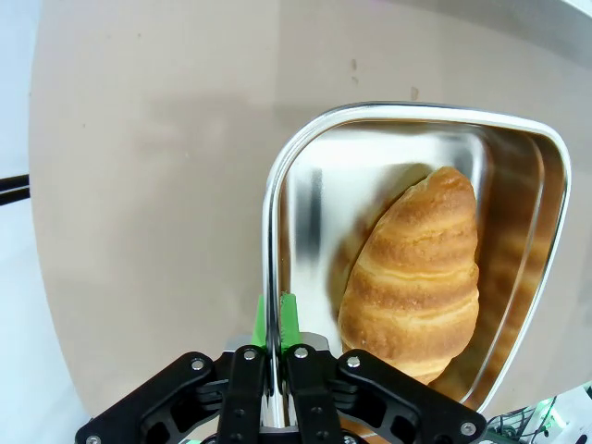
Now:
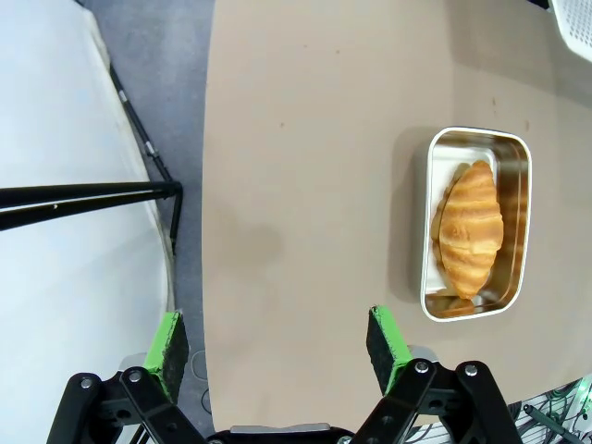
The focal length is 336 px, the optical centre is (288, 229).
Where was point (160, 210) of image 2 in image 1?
hidden
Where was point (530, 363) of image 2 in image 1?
hidden
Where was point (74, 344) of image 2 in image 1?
[14, 325]
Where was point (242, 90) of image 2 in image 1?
[53, 95]
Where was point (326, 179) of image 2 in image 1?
[126, 182]
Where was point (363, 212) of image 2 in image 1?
[167, 217]
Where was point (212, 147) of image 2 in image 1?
[33, 156]
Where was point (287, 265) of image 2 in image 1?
[102, 271]
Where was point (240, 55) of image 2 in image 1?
[53, 59]
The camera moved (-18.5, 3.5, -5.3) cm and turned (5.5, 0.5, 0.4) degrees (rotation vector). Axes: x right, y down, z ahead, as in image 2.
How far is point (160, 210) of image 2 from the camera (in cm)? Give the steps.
Same point in image 1: hidden, so can't triangulate
Depth ≈ 113.8 cm
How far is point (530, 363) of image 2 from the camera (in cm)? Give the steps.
Same point in image 1: hidden, so can't triangulate
Depth ≈ 37.5 cm
